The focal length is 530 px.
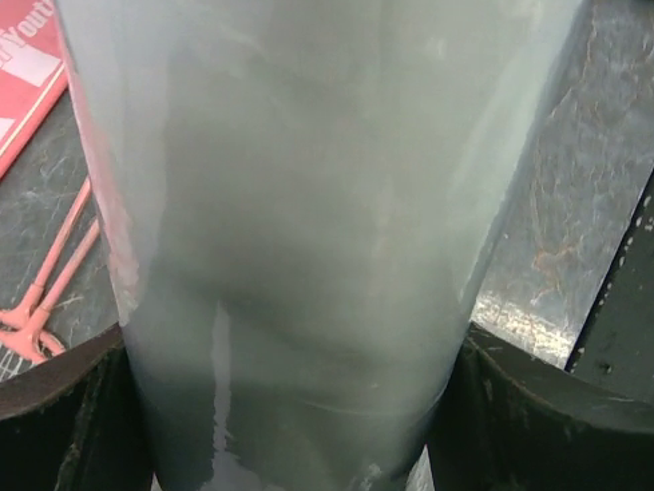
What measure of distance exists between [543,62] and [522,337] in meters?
0.283

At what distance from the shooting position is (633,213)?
1.112 ft

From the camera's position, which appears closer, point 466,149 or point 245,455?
point 466,149

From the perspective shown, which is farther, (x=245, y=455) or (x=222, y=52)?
(x=245, y=455)

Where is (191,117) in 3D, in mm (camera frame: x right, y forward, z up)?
(-16, 61, 15)

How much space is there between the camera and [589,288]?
1.078 ft

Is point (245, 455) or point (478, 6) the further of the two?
point (245, 455)

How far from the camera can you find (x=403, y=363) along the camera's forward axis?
0.087 m

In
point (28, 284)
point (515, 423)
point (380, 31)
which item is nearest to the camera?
point (380, 31)

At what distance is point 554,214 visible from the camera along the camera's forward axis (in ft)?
1.121

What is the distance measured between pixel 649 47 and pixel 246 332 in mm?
402

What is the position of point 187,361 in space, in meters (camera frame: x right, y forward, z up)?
(-0.023, 0.085, -0.019)

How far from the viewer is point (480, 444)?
0.305 feet

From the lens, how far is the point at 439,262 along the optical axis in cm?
7.8

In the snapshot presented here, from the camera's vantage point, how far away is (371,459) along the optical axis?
9.9cm

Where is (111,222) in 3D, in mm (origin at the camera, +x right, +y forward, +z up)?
(-33, 78, 3)

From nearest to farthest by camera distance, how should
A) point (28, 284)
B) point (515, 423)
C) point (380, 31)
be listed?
1. point (380, 31)
2. point (515, 423)
3. point (28, 284)

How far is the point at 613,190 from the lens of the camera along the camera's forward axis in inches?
13.51

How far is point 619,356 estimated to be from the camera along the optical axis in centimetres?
31.6

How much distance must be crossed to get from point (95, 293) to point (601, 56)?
0.384 metres

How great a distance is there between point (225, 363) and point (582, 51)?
1.248 ft

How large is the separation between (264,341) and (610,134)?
0.349 m

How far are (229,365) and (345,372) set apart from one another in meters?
0.019
